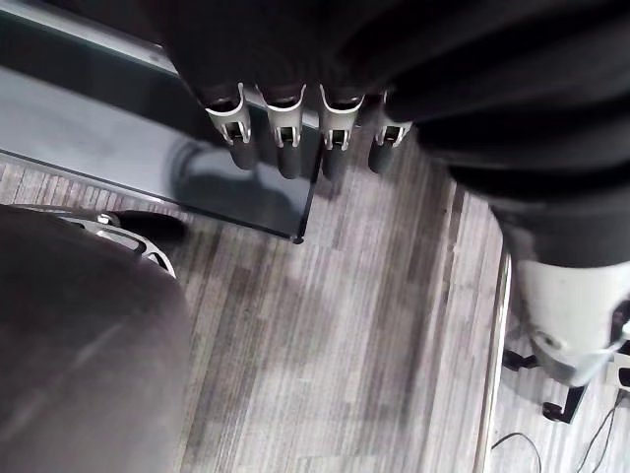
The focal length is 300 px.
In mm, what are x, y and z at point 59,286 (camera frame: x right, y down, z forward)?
(-130, 21, 146)

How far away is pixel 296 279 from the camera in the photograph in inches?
26.66

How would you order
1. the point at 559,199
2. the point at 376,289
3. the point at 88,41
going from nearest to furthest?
1. the point at 559,199
2. the point at 88,41
3. the point at 376,289

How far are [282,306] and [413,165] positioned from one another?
1.723 feet

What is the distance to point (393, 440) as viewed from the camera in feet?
2.584

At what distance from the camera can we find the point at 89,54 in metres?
0.398

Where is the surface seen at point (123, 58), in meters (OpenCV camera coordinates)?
(-0.281, -0.260, 0.416)

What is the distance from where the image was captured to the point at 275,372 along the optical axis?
0.651 metres

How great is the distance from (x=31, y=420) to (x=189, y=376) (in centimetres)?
54.3

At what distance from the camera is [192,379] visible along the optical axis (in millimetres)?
580

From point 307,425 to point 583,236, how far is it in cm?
74.5

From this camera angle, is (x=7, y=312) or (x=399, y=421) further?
(x=399, y=421)

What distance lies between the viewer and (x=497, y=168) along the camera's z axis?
7.0 centimetres

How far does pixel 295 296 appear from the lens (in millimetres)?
676

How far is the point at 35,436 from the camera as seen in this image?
0.318 ft

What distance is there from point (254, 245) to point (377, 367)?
1.465ft

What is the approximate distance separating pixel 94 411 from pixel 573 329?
0.599 ft

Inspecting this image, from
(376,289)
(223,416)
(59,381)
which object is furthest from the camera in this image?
(376,289)

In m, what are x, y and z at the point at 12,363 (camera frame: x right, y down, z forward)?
(-0.111, 0.042, 0.103)

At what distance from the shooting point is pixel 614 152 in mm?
55

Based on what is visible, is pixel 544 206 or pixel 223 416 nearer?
pixel 544 206

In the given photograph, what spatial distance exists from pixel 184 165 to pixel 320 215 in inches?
12.76

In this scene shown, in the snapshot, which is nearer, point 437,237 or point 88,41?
point 88,41
